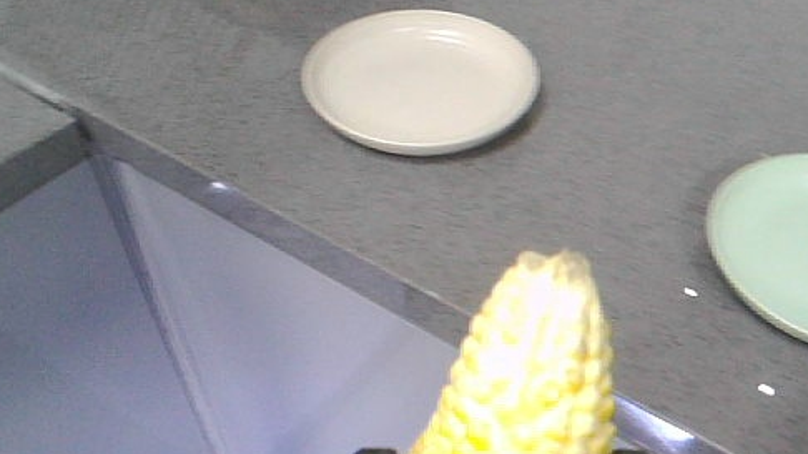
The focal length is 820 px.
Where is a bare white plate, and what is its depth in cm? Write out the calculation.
Pixel: (414, 82)
Edge pixels: (301, 83), (537, 83)
Span in pixels = 537 - 301 = 236 px
True span ≈ 20.1 cm
Distance = focal length · true span / span in pixels = 820 · 20.1 / 236 = 69.8 cm
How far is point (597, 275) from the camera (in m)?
0.586
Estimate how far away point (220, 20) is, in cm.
79.3
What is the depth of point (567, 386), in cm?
10.8
